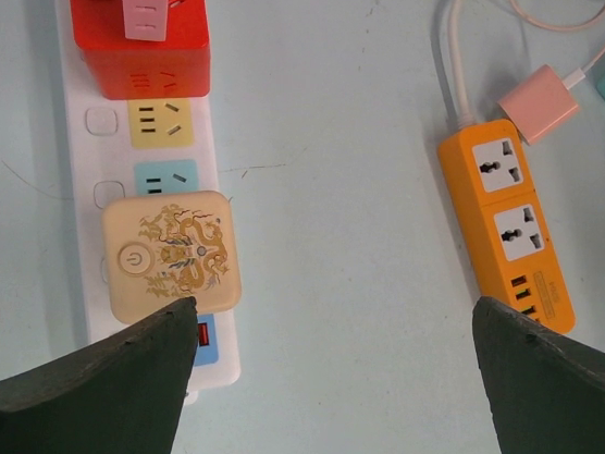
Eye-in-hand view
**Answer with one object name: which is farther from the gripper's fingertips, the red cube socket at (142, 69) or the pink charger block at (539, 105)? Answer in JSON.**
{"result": "pink charger block"}

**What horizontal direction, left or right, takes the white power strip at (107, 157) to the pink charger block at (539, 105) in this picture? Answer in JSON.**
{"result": "right"}

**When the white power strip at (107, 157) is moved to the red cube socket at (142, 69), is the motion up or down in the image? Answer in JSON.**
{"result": "up"}

